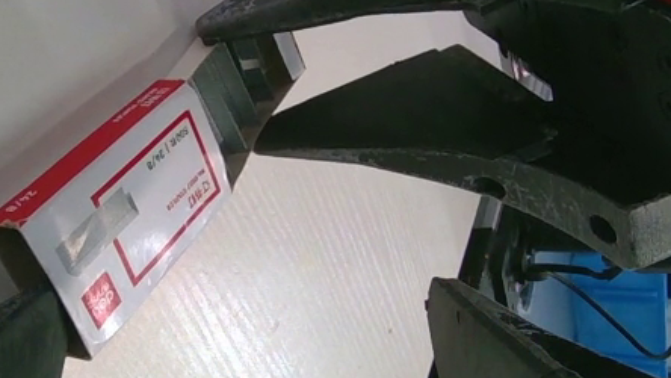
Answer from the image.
For alignment with the red-and-white box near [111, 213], is a rightward move of the end effector required?
Answer:
no
How much more must the gripper move forward for its fingers to be level with the red-and-white box?
Answer:
0.018m
